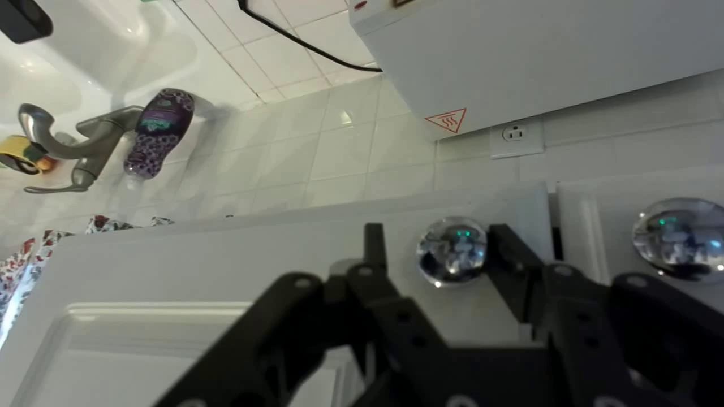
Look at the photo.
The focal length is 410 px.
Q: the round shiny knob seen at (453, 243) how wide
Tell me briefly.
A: About 2.9 cm, judging by the image.
